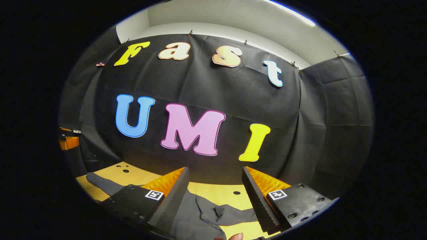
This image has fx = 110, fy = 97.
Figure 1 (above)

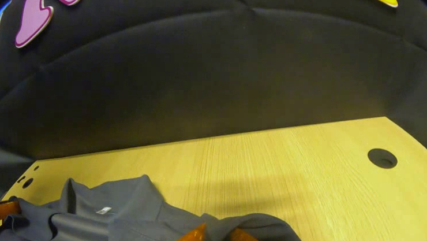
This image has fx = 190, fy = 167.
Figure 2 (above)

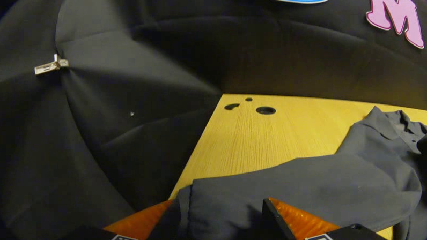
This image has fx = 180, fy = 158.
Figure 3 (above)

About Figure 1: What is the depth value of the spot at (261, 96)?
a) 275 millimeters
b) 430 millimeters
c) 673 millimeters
c
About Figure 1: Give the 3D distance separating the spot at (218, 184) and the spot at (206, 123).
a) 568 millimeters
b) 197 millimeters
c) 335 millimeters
a
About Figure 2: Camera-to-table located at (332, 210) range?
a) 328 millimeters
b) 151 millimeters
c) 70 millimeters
b
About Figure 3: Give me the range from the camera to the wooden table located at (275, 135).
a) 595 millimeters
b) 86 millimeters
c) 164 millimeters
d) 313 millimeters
d
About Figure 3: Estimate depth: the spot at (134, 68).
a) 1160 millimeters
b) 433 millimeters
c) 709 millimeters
b
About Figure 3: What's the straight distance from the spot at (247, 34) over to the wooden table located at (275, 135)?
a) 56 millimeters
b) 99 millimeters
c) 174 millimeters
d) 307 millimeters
d
